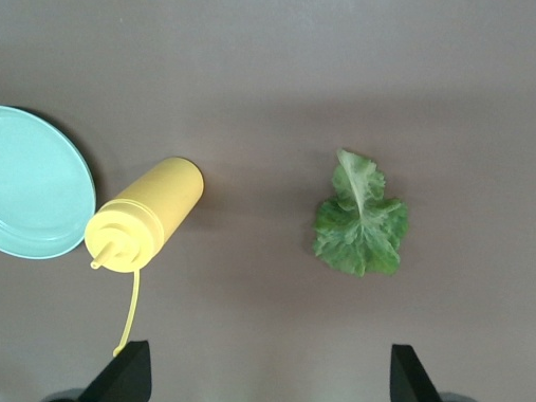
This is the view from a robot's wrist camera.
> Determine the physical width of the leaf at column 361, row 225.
10.9 cm.
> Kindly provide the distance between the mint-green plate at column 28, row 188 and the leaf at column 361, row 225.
42.6 cm.
